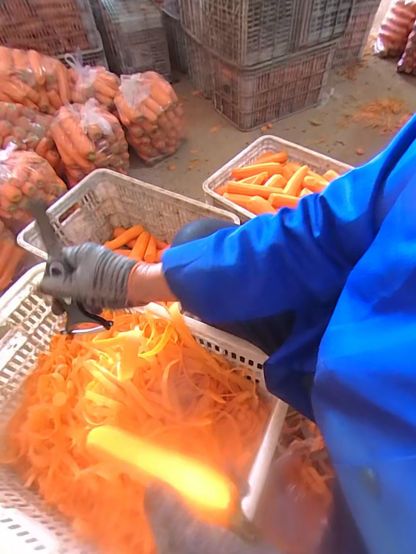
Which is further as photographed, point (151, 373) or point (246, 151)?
point (246, 151)

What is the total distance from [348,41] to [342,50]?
0.09 meters

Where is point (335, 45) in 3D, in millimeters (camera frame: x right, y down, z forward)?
(616, -1119, 1455)

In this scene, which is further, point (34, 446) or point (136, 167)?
point (136, 167)

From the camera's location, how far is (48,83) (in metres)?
1.37

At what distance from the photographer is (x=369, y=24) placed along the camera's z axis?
1730 mm

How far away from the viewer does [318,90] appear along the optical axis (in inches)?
62.88

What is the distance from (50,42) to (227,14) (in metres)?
1.05

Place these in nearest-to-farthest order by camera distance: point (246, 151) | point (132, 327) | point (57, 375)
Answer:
1. point (132, 327)
2. point (57, 375)
3. point (246, 151)

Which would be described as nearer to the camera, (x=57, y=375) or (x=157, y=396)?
(x=157, y=396)

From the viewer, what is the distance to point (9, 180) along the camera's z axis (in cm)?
96.4

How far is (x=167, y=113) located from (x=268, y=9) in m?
0.54

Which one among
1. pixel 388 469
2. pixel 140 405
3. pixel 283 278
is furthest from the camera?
pixel 140 405

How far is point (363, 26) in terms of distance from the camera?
1651 mm

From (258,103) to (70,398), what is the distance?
150.7 centimetres

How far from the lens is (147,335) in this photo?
0.60m

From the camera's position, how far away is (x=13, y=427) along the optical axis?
2.373ft

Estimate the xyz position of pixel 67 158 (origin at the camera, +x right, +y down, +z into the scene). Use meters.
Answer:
(-0.555, -0.470, 1.193)

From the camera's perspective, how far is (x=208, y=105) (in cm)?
188.1

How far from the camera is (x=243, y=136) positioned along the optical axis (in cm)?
149.4

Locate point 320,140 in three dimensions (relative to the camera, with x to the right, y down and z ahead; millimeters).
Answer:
(528, -638, 1412)

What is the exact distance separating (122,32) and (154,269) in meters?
2.08

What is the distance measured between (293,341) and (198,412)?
1.034ft
